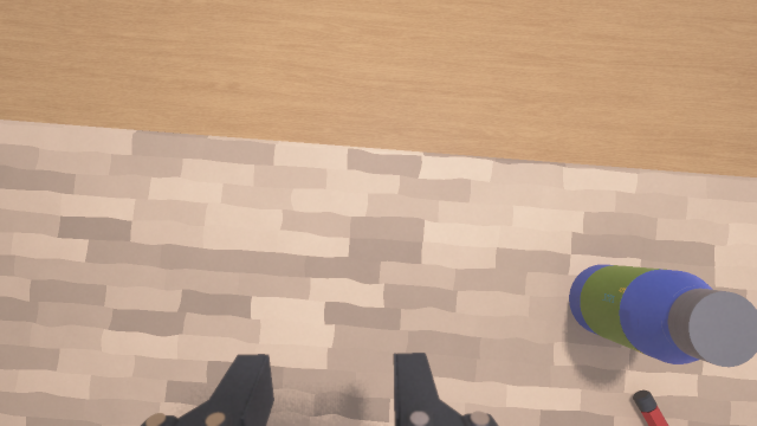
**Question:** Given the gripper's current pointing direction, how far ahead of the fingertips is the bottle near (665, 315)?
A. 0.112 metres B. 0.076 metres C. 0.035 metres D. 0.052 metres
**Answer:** D

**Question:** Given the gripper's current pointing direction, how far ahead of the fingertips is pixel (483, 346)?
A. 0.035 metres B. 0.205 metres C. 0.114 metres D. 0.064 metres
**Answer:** C

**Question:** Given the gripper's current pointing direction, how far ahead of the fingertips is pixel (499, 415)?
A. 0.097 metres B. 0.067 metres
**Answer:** A

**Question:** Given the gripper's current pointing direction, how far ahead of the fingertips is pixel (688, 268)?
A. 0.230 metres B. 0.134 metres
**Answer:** B

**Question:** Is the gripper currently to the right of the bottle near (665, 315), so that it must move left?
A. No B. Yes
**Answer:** A

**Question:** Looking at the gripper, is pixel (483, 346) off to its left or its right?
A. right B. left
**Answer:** A

